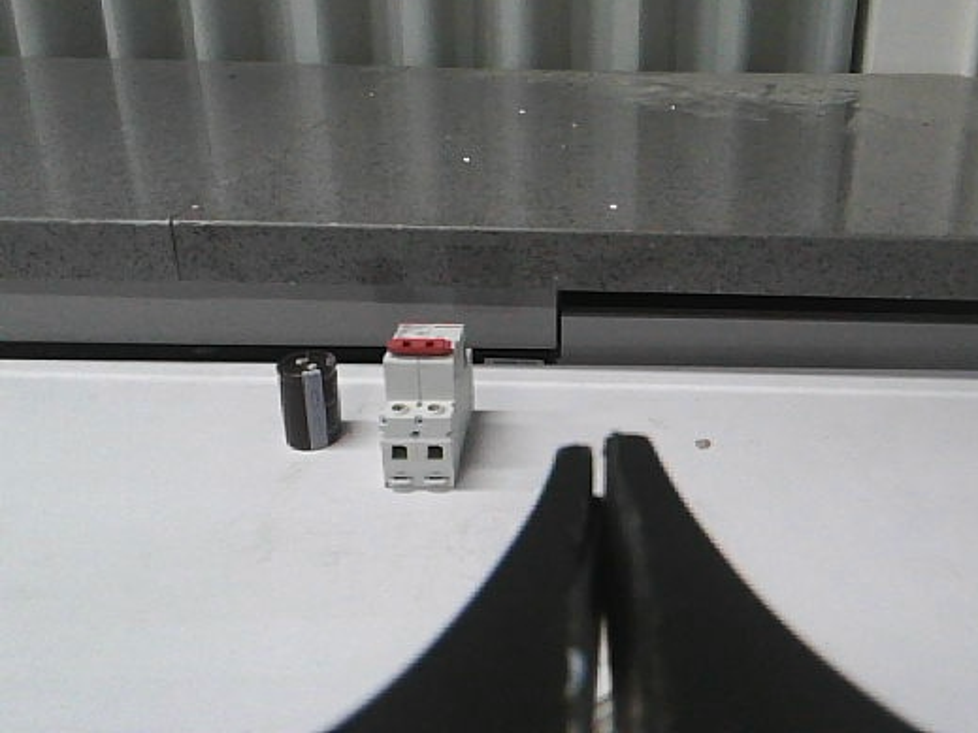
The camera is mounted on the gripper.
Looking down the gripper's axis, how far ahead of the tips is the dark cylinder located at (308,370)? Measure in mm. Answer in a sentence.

For the fingertips to be even with the dark cylinder located at (308,370), the arm must advance 327 mm.

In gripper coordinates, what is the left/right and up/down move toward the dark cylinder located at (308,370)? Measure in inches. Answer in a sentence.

To center the dark cylinder located at (308,370) on the tool axis, the gripper moves 6.0 in to the left and 5.9 in down.

